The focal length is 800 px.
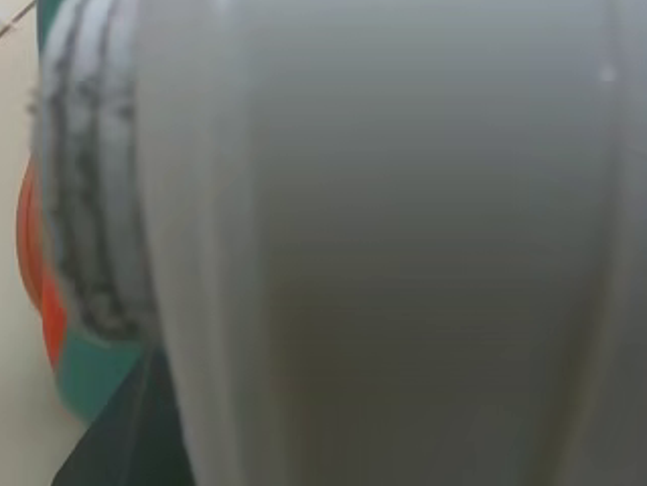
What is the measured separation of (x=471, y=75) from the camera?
5.4 cm

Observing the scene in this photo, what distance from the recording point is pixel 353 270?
0.183ft

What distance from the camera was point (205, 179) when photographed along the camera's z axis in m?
0.055

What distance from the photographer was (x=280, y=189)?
5.4cm

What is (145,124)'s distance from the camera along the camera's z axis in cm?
5.8

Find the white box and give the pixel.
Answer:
(493, 266)

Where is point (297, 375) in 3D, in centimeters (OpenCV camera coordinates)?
(-0.2, 1.0, 5.9)

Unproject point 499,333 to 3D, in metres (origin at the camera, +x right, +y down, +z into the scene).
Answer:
(0.013, 0.007, 0.059)

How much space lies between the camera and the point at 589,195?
0.056 m

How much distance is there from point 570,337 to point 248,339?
2.3cm

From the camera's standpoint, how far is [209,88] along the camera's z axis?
0.176ft

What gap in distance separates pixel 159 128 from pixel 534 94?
0.085 feet

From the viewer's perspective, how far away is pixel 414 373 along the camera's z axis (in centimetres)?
5.9
